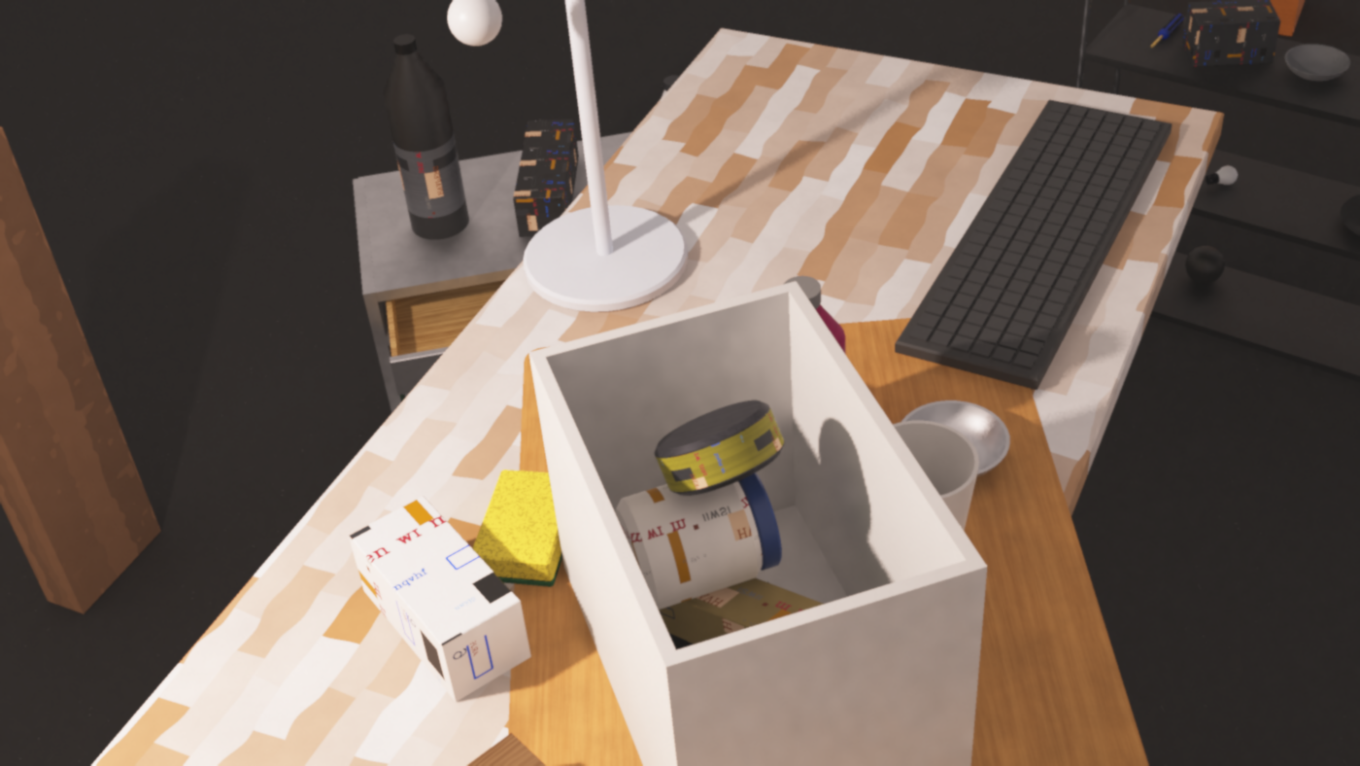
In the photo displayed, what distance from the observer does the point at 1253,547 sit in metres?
2.456

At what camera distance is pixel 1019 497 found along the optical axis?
4.309 ft

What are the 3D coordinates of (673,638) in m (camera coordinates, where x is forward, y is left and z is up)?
(1.189, 0.005, -0.184)

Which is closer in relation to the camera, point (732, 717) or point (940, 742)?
point (732, 717)

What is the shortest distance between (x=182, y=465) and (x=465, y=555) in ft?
5.502

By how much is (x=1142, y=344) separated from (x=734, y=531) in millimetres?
1870

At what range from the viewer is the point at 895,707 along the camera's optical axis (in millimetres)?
1025

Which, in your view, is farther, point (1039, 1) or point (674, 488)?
point (1039, 1)

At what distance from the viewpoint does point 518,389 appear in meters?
1.455

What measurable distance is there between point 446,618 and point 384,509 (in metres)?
0.205

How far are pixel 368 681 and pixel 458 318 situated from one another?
1.265 m

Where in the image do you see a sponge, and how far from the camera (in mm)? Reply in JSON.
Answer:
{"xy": [521, 530], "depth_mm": 1283}

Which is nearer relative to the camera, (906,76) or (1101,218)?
(1101,218)

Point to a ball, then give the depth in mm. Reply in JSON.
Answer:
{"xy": [474, 20], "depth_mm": 1292}

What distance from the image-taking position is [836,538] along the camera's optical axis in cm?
122.7

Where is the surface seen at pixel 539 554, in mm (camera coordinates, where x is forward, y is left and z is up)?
(1262, 108, -132)

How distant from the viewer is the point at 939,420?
1.372 m

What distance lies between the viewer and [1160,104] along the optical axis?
1732 millimetres

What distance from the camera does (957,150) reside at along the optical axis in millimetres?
1693
